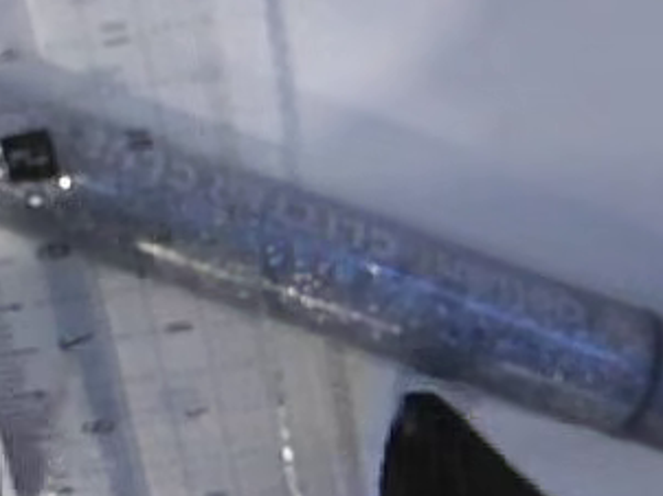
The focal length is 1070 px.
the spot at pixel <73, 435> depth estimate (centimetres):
11.0
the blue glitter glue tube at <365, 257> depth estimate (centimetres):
10.9
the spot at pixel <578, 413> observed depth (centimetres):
11.6
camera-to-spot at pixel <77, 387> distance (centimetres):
10.8
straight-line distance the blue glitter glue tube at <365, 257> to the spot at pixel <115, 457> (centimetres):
3.4
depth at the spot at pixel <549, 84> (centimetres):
11.5
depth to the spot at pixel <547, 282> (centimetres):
11.5
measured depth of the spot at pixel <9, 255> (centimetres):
10.2
